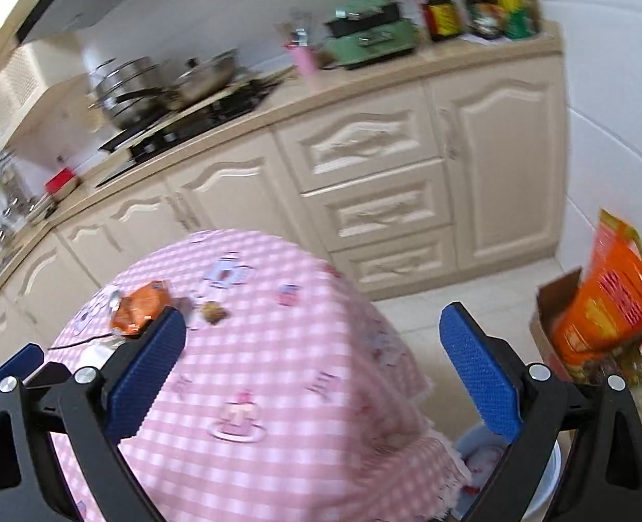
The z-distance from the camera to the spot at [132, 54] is 107 cm.
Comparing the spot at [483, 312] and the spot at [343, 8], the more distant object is the spot at [483, 312].
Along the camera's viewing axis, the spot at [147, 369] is 8 cm out.
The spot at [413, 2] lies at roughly 88 cm from the camera.
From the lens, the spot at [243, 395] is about 26 cm away.
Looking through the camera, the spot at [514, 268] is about 103 cm away.
